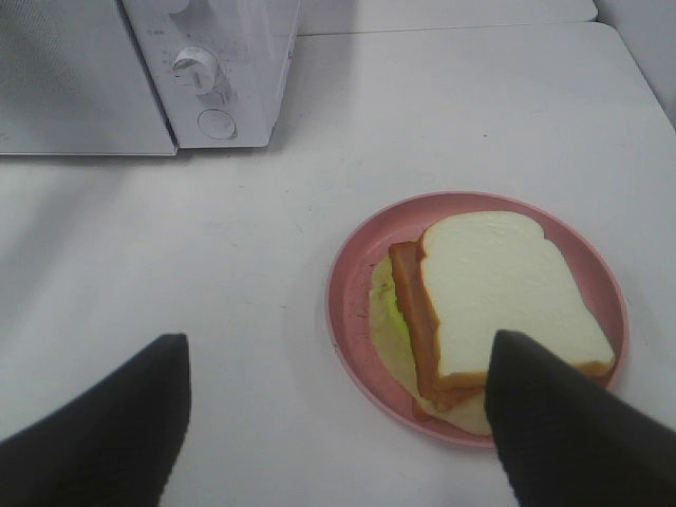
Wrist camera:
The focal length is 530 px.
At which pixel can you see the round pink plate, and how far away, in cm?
(354,306), 40.7 centimeters
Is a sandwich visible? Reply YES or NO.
YES.
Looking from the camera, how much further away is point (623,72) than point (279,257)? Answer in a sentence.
I'd say 14.1 centimeters.
